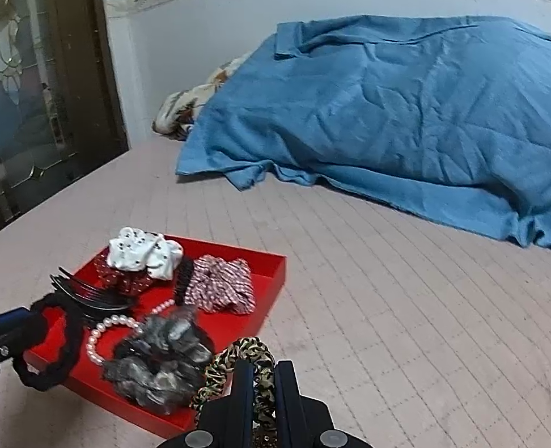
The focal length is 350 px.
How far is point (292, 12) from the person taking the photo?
34.37 inches

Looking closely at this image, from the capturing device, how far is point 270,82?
2.560 ft

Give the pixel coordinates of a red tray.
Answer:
(263, 292)

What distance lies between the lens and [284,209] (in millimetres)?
576

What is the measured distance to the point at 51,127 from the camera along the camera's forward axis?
98.7 centimetres

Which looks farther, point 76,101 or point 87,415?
point 76,101

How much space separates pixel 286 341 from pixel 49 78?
45.52 inches

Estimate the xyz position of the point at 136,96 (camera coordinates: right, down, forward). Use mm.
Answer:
(-536, -527, 1246)

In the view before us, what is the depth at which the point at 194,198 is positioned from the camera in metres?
0.621

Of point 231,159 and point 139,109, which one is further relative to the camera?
point 139,109

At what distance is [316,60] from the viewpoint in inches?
30.15

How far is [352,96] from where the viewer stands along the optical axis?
0.636 meters

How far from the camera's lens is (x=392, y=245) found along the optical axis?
472 millimetres

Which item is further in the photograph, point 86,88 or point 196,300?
point 86,88

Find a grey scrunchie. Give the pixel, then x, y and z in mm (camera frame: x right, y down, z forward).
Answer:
[158,362], at (-92, 106, 245)

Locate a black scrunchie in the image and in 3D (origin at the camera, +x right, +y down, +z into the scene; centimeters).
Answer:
[70,345], at (-10.1, 5.7, 14.2)

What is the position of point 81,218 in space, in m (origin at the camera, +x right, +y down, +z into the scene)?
(-0.367, -0.022, 0.593)

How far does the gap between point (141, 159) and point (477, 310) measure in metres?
0.796

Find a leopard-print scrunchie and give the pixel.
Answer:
(232,362)

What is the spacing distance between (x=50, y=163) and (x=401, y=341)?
118.3 centimetres

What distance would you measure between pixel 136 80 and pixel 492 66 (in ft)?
3.969
